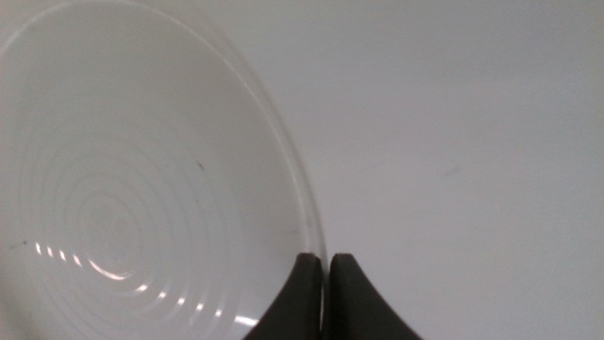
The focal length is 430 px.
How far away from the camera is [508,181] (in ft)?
0.92

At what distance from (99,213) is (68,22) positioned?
71 millimetres

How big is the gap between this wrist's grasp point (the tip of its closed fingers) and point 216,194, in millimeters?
63

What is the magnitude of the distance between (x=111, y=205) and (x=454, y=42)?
0.25 m

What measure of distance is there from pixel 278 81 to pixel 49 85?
20.1cm

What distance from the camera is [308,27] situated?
334 mm

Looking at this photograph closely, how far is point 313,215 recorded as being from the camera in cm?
32.6

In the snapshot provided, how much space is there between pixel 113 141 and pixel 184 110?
0.03 meters

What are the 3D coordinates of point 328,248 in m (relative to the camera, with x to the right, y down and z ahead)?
(0.025, 0.058, 0.321)

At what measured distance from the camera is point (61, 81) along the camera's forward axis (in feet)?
0.52

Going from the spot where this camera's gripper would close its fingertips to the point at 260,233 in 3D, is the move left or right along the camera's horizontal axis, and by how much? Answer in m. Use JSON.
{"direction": "left", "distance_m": 0.021}

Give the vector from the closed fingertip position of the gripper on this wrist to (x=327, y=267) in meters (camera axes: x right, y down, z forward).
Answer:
(0.001, -0.007, -0.009)

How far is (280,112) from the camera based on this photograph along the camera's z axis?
0.34 metres

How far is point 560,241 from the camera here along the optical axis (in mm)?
268

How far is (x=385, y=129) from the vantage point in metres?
0.31

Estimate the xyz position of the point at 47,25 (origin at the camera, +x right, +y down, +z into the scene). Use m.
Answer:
(-0.092, -0.054, 0.158)

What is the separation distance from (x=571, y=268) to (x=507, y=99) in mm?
113

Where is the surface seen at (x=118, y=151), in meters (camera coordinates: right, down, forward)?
(-0.066, -0.008, 0.159)

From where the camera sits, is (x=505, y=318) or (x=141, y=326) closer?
(x=141, y=326)

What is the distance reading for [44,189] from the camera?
0.538 ft

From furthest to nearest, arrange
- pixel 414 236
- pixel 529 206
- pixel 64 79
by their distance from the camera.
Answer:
pixel 414 236 > pixel 529 206 > pixel 64 79

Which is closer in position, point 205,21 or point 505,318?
point 505,318

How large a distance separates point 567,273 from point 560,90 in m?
0.12

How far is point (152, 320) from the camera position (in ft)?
0.53

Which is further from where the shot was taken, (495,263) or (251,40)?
(251,40)

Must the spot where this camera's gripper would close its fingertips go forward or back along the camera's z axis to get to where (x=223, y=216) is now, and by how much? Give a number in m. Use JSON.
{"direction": "forward", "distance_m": 0.045}

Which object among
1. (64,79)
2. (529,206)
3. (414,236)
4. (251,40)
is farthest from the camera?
(251,40)
